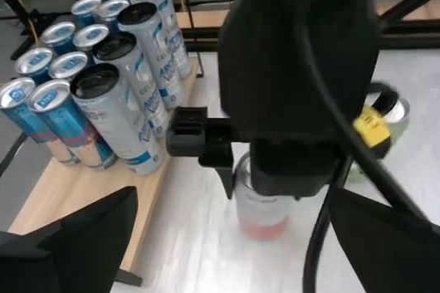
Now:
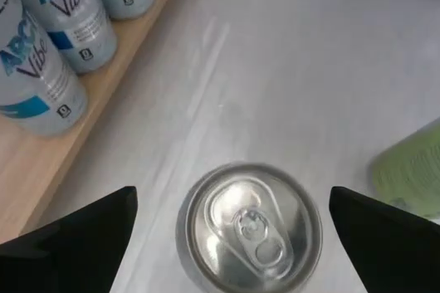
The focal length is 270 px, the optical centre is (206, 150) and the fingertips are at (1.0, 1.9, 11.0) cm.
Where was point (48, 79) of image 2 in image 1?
[151, 143]
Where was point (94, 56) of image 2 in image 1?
[162, 130]
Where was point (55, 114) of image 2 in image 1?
[152, 160]
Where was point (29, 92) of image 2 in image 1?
[144, 149]
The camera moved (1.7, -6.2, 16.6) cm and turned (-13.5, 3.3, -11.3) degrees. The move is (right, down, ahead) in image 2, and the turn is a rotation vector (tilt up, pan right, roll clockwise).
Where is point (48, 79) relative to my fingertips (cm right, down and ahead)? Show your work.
Same point in image 1: (151, 143)
Lens distortion: small
Without the rotation = (151, 143) rotated by (13.5, -3.3, 11.3) degrees = (141, 65)
Shift in x = 141 - 48 = 93 px
Pixels from centre = 141 - 206 = -65 px
Depth = (focal length * move right - pixels from centre * move ahead) / shift = (270 * 1.7 - (-65) * 16.6) / 93 = (459 - (-1079)) / 93 = 1538 / 93 = 16.5 cm
Right of the camera = (x - centre x) * depth / focal length = (48 - 206) * 16.5 / 270 = -9.7 cm
Down from the camera = (y - centre y) * depth / focal length = (79 - 150) * 16.5 / 270 = -4.3 cm
From the fingertips = (right, down, depth) - fingertips = (-9.7, -4.3, 16.5) - (1.0, 1.9, 11.0) = (-10.7, -6.2, 5.5) cm
Between the fingers? no
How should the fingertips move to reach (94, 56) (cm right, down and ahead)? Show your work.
Same point in image 1: (162, 130)
Lens distortion: small
Without the rotation = (162, 130) rotated by (13.5, -3.3, 11.3) degrees = (155, 53)
Shift in x = 155 - 94 = 61 px
Pixels from centre = 155 - 206 = -51 px
Depth = (focal length * move right - pixels from centre * move ahead) / shift = (270 * 1.7 - (-51) * 16.6) / 61 = (459 - (-846.6)) / 61 = 1305.6 / 61 = 21.4 cm
Right of the camera = (x - centre x) * depth / focal length = (94 - 206) * 21.4 / 270 = -8.9 cm
Down from the camera = (y - centre y) * depth / focal length = (56 - 150) * 21.4 / 270 = -7.5 cm
From the fingertips = (right, down, depth) - fingertips = (-8.9, -7.5, 21.4) - (1.0, 1.9, 11.0) = (-9.9, -9.4, 10.4) cm
Between the fingers? no
